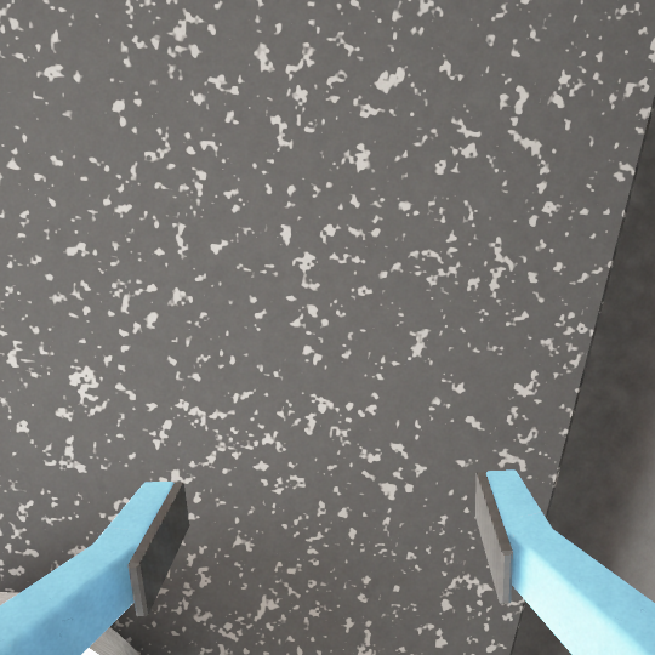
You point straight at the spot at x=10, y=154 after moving 15.2 cm to the left and 6.3 cm up.
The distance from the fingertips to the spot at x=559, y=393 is 21.0 cm.
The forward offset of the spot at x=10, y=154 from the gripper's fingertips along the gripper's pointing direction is 18.0 cm.
